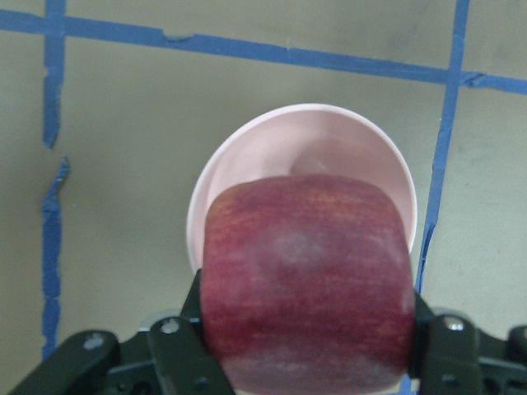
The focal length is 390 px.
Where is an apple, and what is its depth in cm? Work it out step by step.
Pixel: (308, 299)
Opposite edges: (201, 284), (412, 284)
Size in pixels = 412 − 201 = 211 px
Actual size ≈ 6.2 cm
Depth = focal length × actual size / size in pixels = 390 × 6.2 / 211 = 11.5 cm
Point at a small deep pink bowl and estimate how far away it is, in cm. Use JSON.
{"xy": [299, 139], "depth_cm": 20.9}
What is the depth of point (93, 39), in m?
0.20
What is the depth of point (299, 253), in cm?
10.9
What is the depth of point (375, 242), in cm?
11.2
